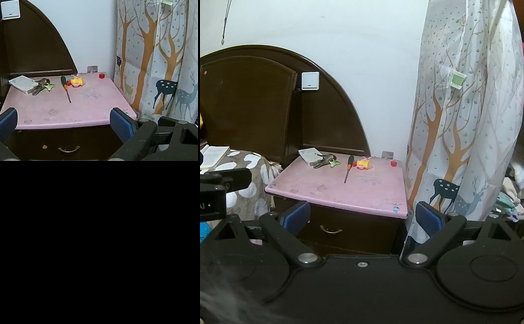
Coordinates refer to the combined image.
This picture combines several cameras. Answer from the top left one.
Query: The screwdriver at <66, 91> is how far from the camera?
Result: 73.7 cm
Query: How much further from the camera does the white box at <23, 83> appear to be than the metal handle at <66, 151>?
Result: 14.0 cm
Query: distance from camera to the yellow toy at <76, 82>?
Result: 78.0 cm
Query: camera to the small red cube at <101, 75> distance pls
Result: 87.0 cm
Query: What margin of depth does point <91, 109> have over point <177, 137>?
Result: 55.0 cm
